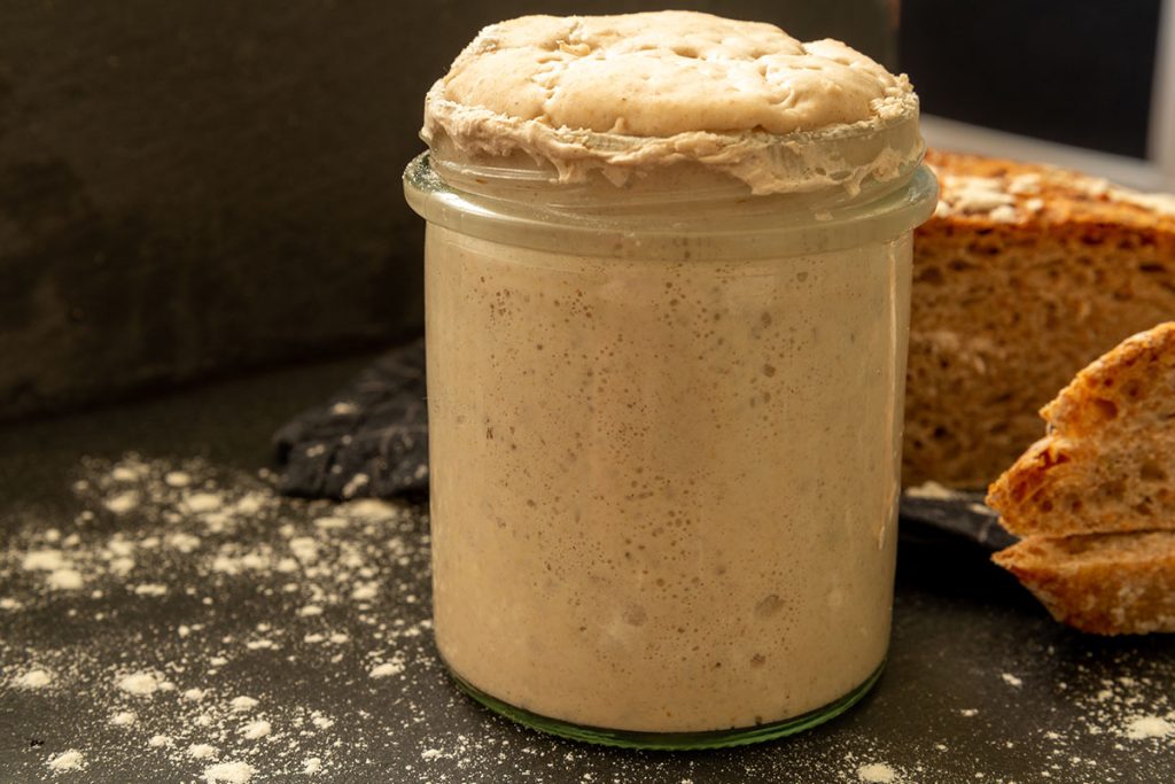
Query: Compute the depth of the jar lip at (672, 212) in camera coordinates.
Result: 416 millimeters.
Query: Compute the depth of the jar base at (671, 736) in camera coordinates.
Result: 452 millimeters.
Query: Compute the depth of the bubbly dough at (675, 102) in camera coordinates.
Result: 412 millimeters.
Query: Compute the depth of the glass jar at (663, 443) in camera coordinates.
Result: 430 millimeters.
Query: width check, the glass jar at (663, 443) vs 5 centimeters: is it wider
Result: Yep.
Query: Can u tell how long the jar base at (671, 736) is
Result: 78 millimeters.
